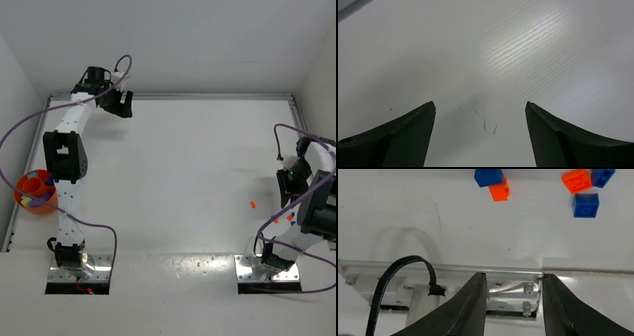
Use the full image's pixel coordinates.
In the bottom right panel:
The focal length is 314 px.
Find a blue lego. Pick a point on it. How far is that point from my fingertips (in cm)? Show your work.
Where the fingertips would meet: pixel (513, 277), depth: about 14.9 cm
Blue lego: pixel (585, 205), depth: about 21.1 cm
Forward = object depth - fingertip depth = 21.1 - 14.9 = 6.2 cm
Right of the fingertips: about 4.7 cm
Down from the fingertips: about -4.0 cm
Distance = sqrt(forward^2 + right^2 + down^2) = sqrt(6.2^2 + 4.7^2 + (-4.0)^2) = 8.7 cm
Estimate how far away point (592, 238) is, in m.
0.26
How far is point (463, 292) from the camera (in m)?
0.11
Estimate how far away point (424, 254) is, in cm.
29.3
